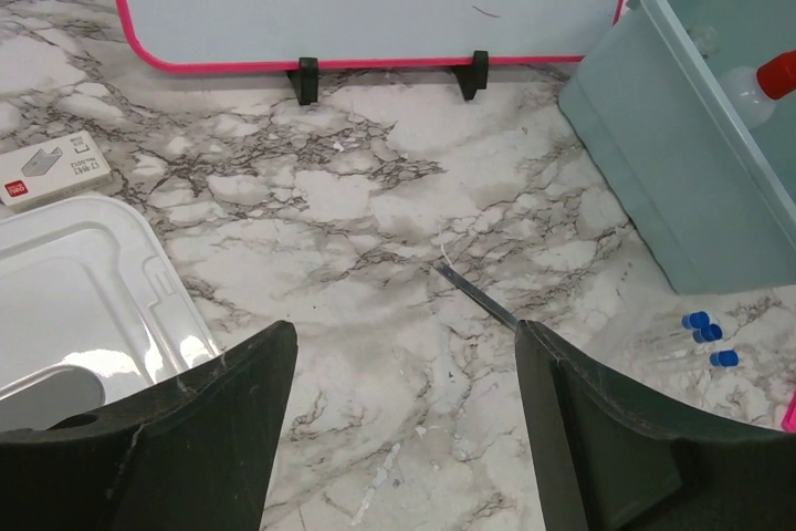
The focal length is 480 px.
(1) In an unaltered print of this photo, which half, left or right, should you tell a friend to check for the part of the white plastic tray @ (83, 329)?
Solution: left
(2) Within the frame, could more equal-width items be lined up side by side to the left of the white plastic tray @ (83, 329) than to its right?
Solution: no
